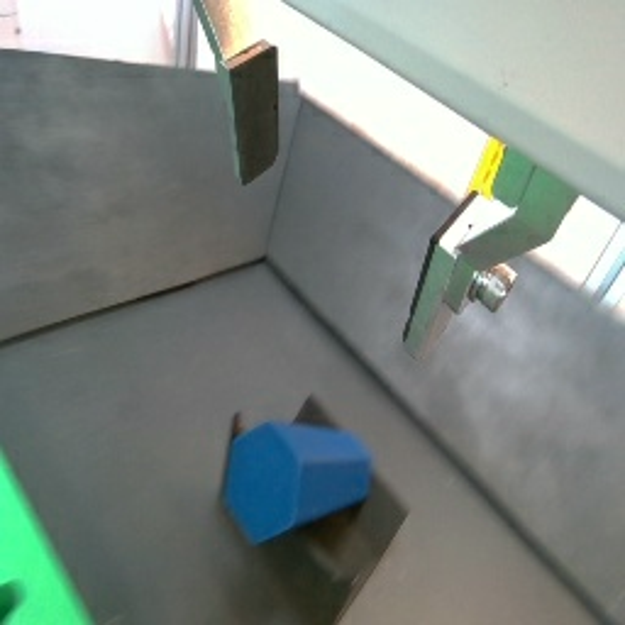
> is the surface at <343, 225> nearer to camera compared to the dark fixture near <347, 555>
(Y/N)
N
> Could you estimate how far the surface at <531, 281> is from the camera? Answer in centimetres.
about 44.6 cm
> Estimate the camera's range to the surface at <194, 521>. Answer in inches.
about 12.0 in
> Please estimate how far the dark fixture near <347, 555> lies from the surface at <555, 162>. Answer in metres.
about 0.304 m
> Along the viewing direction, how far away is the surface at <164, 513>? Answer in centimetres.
about 30.2 cm
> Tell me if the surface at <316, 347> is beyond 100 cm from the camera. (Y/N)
N
